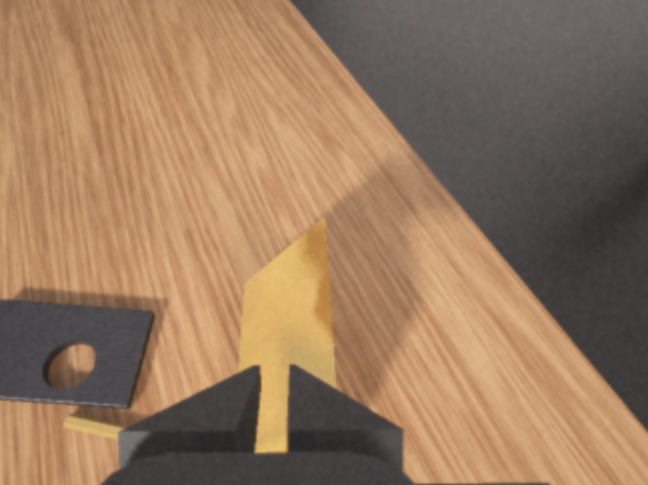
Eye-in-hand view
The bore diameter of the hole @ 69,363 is 0.028 m.
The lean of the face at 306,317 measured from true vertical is 28 deg.
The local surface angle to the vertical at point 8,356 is 90 deg.
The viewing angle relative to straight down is 34 deg.
